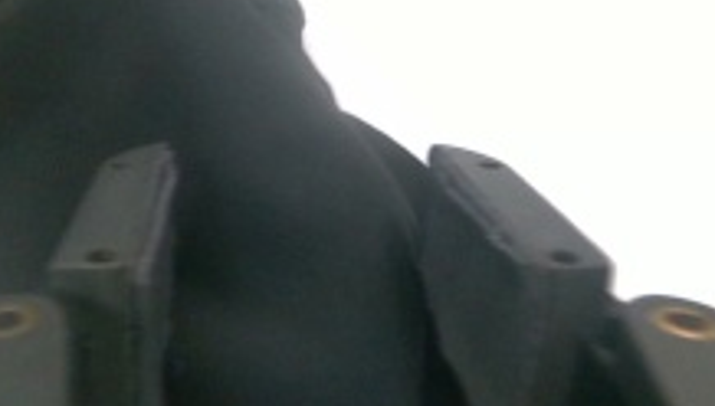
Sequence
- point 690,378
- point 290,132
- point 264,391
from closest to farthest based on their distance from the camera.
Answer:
point 690,378
point 264,391
point 290,132

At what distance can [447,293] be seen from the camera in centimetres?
9.3

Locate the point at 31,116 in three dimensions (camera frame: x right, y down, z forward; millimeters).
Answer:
(-68, -18, 140)

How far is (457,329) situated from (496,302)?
0.041 ft

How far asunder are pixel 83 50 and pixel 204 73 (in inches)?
1.22

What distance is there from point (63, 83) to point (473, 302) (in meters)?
0.102

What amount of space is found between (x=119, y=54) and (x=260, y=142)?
0.139ft

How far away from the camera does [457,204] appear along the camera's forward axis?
89 millimetres

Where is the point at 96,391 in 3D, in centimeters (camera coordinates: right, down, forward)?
(-2.6, 1.9, 7.0)

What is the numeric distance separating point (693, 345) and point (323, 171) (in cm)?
6.9

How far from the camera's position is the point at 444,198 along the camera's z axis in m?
0.093

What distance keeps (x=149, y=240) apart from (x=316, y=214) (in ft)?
0.157

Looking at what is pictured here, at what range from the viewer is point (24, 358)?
0.198ft

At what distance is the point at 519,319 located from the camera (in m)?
0.075

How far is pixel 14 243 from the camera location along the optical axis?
4.92 inches

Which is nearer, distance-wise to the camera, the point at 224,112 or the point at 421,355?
the point at 421,355

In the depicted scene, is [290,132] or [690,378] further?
[290,132]

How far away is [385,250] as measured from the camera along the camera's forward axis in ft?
0.390

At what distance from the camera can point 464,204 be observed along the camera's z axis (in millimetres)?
88

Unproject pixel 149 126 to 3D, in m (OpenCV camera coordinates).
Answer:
(-0.042, -0.015, 0.139)

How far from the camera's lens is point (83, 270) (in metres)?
0.068

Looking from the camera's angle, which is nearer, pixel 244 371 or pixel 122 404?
pixel 122 404

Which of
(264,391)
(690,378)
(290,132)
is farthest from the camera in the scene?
(290,132)
